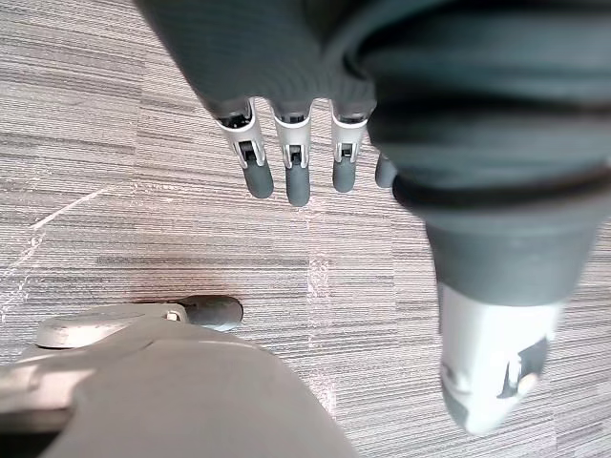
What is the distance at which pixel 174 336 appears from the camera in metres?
0.177

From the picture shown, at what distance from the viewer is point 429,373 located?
2.150 ft

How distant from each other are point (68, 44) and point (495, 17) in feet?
2.370

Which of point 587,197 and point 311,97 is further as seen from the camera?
point 311,97

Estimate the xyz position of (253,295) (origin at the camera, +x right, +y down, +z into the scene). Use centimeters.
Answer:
(-11.5, 11.0, 54.7)

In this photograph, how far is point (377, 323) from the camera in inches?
24.70

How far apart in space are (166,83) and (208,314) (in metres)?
0.440

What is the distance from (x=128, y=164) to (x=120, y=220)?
0.332 ft

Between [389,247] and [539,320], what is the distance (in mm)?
613

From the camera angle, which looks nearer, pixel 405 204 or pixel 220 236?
pixel 405 204

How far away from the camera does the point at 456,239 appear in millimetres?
68

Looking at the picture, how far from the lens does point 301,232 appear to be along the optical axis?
596mm

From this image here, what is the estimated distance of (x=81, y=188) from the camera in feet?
1.586

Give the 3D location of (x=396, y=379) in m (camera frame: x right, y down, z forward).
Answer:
(0.180, 0.308, 0.625)

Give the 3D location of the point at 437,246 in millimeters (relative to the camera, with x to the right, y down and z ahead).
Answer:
(32, 2, 74)

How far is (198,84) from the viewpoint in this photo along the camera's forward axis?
7.7cm

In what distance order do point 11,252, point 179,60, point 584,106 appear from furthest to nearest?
point 11,252, point 179,60, point 584,106

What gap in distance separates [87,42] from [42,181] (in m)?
0.266

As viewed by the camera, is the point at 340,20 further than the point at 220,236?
No

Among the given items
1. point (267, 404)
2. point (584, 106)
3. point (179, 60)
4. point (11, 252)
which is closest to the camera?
point (584, 106)

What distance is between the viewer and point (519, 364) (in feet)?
0.233

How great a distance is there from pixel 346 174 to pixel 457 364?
0.115 meters

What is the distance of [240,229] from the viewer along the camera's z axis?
0.555 m
